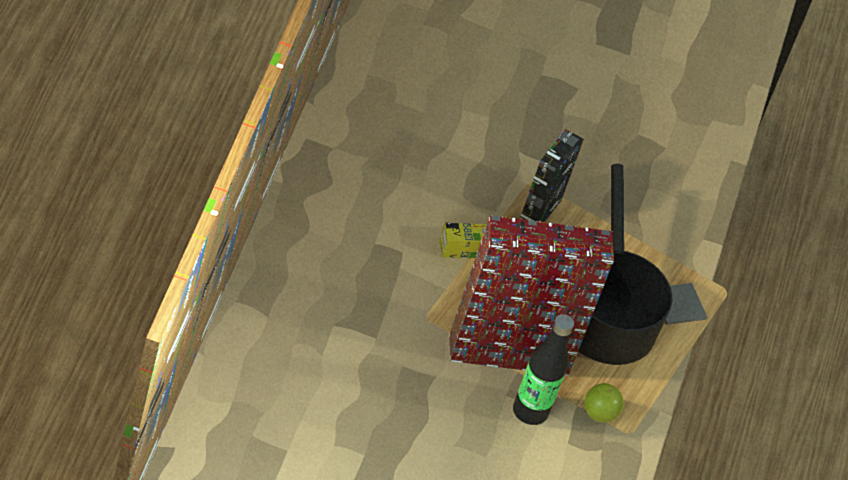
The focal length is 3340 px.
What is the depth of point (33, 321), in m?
6.488
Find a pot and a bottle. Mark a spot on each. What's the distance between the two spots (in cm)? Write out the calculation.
Pot: pixel (626, 297), depth ≈ 557.1 cm
Bottle: pixel (544, 374), depth ≈ 526.3 cm
Difference in the image plane ≈ 18.8 cm
Depth difference = 557.1 − 526.3 = 30.8 cm
Total distance = √(difference in the image plane² + depth difference²) = √(18.8² + 30.8²) = 36.1 cm
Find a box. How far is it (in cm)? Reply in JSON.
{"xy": [552, 177], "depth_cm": 552.3}
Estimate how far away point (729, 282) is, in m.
6.928
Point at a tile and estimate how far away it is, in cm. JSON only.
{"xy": [685, 305], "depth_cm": 558.4}
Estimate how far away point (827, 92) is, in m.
7.348
